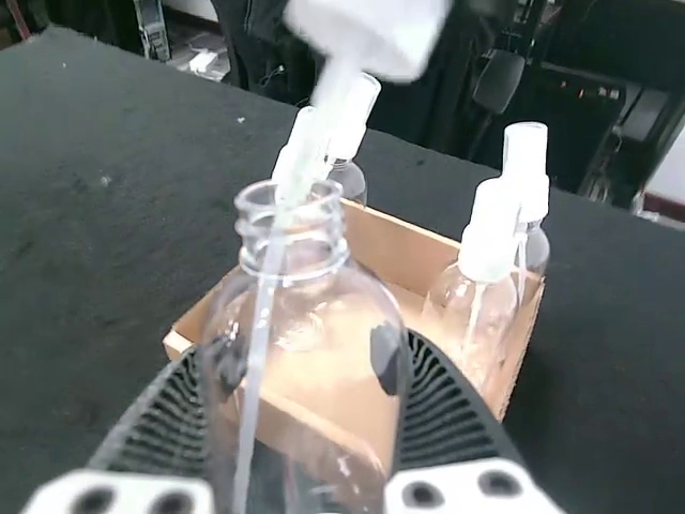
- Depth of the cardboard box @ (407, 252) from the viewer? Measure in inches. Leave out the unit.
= 14
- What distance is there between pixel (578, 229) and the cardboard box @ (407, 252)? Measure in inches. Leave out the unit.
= 7
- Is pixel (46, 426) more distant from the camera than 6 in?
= Yes.
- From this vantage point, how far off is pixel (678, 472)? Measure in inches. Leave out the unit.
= 11
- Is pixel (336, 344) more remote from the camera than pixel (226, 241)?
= No.
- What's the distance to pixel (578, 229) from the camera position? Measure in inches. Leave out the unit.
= 17
